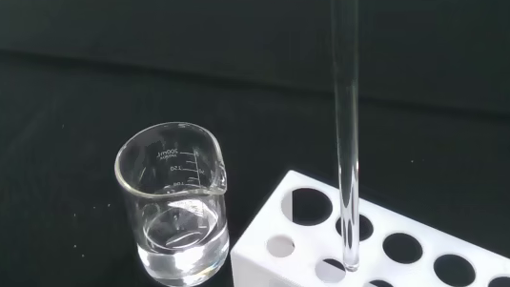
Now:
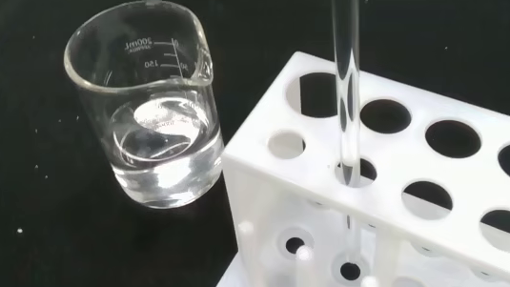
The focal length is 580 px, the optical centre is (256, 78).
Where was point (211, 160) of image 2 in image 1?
[218, 249]
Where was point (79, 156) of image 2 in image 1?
[109, 239]
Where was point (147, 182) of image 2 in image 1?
[165, 264]
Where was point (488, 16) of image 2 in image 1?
[449, 136]
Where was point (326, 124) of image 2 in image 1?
[311, 231]
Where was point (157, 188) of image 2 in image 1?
[174, 269]
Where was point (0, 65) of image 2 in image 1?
[44, 155]
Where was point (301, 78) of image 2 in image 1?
[293, 192]
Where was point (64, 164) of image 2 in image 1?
[96, 245]
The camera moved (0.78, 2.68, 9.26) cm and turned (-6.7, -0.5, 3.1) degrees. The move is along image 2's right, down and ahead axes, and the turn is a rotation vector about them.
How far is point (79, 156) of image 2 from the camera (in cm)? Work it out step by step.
In image 1: (109, 239)
Lens distortion: small
With the camera's turn undone = (109, 239) rotated by (6.7, 0.5, -3.1) degrees = (125, 175)
Disparity in x = 125 - 79 = 46 px
Pixels from centre = 125 - 256 = -131 px
Depth = (focal length * move right - pixels from centre * move ahead) / disparity = (580 * 0.78 - (-131) * 9.26) / 46 = (452.4 - (-1213.06)) / 46 = 1665.46 / 46 = 36.2 cm
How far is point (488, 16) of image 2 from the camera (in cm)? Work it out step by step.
In image 1: (449, 136)
Lens distortion: small
With the camera's turn undone = (449, 136) rotated by (6.7, 0.5, -3.1) degrees = (455, 57)
Disparity in y = 57 - 16 = 41 px
Pixels from centre = 57 - 78 = -21 px
Depth = (focal length * move down - pixels from centre * move ahead) / disparity = (580 * 2.68 - (-21) * 9.26) / 41 = (1554.4 - (-194.46)) / 41 = 1748.86 / 41 = 42.7 cm
